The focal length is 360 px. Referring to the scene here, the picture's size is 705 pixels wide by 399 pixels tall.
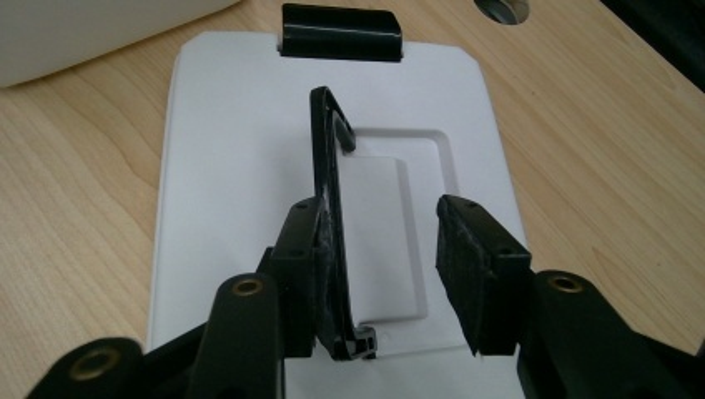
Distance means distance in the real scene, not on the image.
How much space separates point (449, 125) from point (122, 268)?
0.18 metres

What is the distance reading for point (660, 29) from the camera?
1.34 m

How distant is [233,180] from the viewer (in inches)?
6.52

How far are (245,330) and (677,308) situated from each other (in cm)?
27.1

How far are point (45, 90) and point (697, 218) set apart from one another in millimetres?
408

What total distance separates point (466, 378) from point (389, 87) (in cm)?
14.9

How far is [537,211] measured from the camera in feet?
0.73

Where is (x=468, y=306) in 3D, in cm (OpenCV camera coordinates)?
(2.7, 2.5, 8.4)

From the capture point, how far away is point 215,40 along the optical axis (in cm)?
18.9

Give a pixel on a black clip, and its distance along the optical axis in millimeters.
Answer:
(341, 30), 198 millimeters

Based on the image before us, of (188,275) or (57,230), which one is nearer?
(188,275)

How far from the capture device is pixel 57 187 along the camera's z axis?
17.7cm

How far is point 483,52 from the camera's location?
0.26 m

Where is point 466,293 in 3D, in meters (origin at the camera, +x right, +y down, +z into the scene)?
(0.027, 0.022, 0.085)

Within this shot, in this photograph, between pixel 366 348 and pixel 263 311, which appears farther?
pixel 366 348

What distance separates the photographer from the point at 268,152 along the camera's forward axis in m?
0.17

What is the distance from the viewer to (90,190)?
17.9 cm

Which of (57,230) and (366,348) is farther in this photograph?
(57,230)
